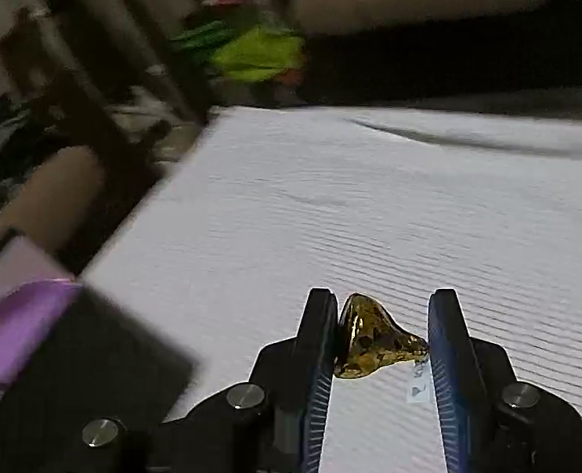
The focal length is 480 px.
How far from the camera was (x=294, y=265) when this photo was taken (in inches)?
14.60

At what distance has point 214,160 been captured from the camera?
573mm

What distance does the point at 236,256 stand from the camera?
41.7cm

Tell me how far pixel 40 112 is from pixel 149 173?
310mm

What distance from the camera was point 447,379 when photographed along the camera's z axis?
8.7 centimetres

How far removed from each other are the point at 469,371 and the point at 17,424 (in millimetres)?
267

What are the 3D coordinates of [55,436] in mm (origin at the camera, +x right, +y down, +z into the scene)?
(-150, 125, 256)

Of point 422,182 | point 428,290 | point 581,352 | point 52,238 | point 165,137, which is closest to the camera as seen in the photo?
point 581,352

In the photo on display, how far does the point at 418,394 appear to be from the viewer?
0.242m

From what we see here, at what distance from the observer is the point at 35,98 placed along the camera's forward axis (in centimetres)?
96.4

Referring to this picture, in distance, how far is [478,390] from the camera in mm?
80

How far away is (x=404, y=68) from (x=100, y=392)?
2.951 ft

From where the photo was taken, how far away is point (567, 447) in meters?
0.062

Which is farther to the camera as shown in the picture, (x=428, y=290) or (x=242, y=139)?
(x=242, y=139)

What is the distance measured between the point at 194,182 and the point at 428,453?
1.413 ft

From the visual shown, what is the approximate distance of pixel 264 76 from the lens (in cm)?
139.0

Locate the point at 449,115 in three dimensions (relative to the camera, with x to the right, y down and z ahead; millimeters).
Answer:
(130, -100, 375)

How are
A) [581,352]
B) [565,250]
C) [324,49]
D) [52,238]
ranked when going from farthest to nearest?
[324,49] → [52,238] → [565,250] → [581,352]

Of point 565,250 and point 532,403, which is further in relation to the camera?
point 565,250

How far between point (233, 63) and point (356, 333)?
1403mm

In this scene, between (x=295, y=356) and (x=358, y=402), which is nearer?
(x=295, y=356)

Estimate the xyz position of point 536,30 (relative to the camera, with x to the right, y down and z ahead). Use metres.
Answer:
(0.428, -0.362, 0.718)

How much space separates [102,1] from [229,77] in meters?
0.589
